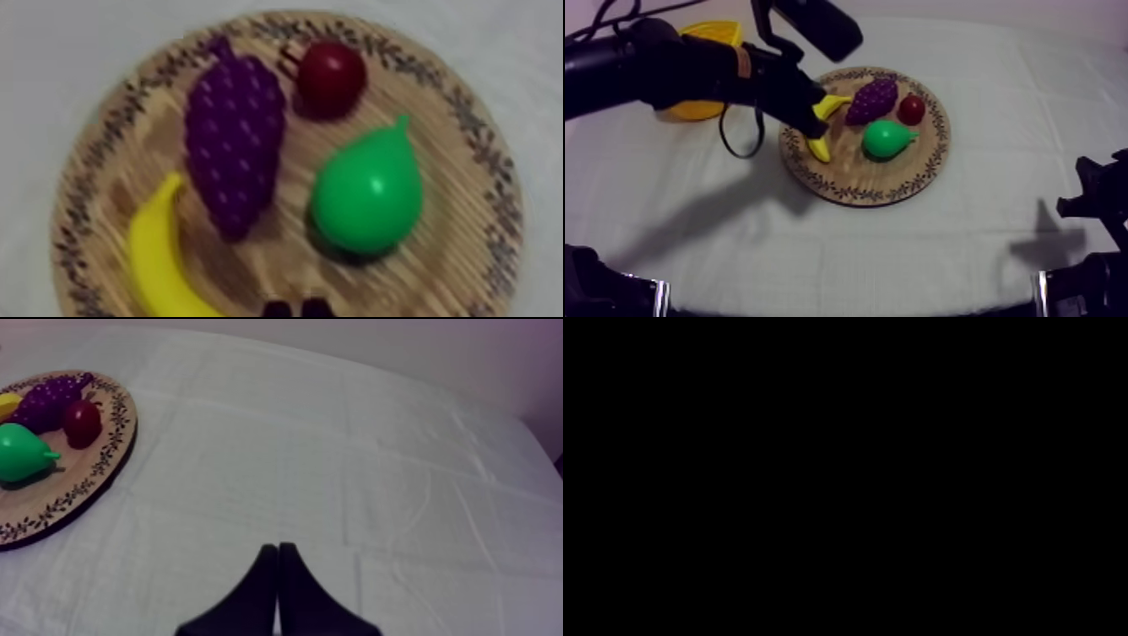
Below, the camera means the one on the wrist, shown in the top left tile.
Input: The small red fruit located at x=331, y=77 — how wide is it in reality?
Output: The breadth of the small red fruit located at x=331, y=77 is about 0.048 m.
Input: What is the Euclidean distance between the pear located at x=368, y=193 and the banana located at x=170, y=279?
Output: The estimated distance from the banana located at x=170, y=279 to the pear located at x=368, y=193 is 0.127 m.
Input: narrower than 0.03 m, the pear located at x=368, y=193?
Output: No
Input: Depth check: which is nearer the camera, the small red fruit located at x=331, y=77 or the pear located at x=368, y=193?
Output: Of the small red fruit located at x=331, y=77 and the pear located at x=368, y=193, nearest the camera position is the pear.
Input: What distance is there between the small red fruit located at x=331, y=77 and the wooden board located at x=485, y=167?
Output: The segment joining the small red fruit located at x=331, y=77 and the wooden board located at x=485, y=167 has a length of 0.125 m.
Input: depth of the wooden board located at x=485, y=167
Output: The z-distance from the camera to the wooden board located at x=485, y=167 is 0.345 m.
